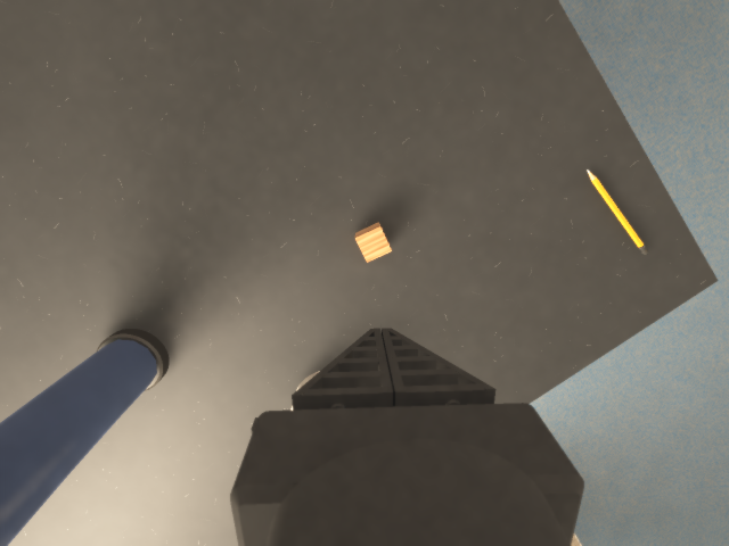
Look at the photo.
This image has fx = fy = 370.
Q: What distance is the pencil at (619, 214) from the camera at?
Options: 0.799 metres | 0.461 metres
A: 0.461 metres
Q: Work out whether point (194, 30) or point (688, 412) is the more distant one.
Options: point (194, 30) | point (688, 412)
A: point (688, 412)
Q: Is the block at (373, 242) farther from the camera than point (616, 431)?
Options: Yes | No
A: No
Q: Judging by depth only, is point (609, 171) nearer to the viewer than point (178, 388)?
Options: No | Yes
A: Yes
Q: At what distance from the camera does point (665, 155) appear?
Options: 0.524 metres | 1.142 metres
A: 1.142 metres
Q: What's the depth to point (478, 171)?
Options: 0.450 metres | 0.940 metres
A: 0.450 metres
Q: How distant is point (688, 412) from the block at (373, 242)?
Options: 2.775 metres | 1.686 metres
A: 1.686 metres
